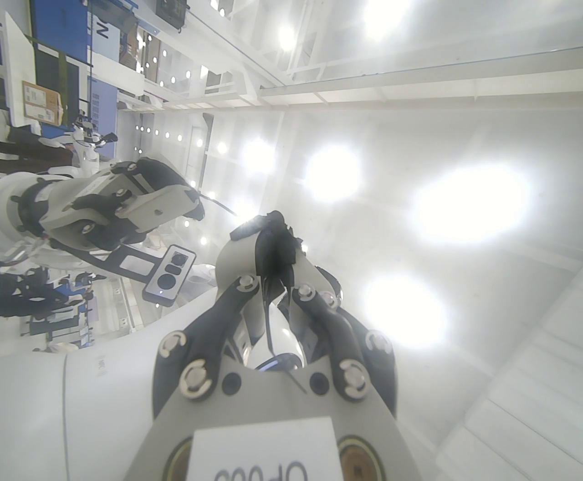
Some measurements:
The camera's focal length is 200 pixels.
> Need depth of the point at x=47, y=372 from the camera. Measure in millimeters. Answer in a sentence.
The depth of the point at x=47, y=372 is 264 millimeters.
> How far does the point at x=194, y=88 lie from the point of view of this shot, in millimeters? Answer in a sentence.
Along the camera's viewing axis, the point at x=194, y=88 is 5144 millimeters out.
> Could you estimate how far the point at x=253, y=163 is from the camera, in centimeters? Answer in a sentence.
The depth of the point at x=253, y=163 is 428.6 centimeters.
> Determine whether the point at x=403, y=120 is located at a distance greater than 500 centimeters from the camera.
no
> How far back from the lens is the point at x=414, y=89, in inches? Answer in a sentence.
The camera is separated from the point at x=414, y=89 by 70.4 inches.
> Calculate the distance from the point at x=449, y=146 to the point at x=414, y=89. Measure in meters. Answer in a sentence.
Measured point to point, the point at x=449, y=146 and the point at x=414, y=89 are 0.797 meters apart.
